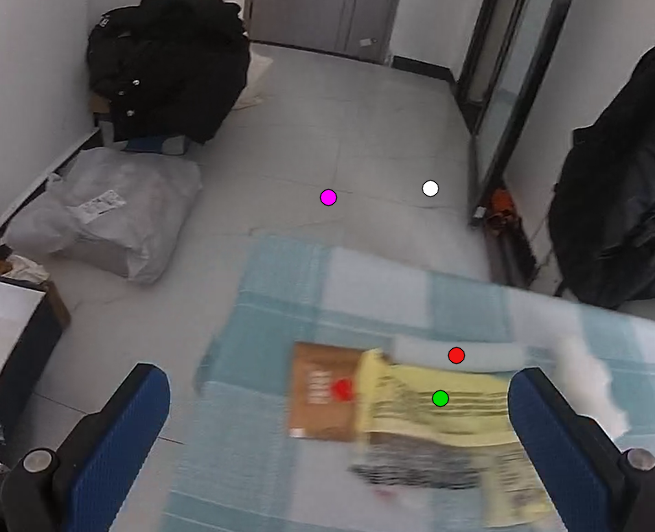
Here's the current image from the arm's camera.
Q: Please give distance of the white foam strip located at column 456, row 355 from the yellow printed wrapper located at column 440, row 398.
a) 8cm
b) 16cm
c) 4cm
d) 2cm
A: c) 4cm
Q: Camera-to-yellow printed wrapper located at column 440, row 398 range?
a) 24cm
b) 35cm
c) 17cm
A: a) 24cm
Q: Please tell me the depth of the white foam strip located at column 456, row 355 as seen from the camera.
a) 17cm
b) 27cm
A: b) 27cm
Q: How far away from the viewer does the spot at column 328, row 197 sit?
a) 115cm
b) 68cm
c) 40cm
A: a) 115cm
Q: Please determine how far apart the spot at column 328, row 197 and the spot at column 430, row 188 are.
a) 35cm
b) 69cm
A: a) 35cm
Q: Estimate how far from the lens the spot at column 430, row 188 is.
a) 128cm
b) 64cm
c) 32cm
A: a) 128cm
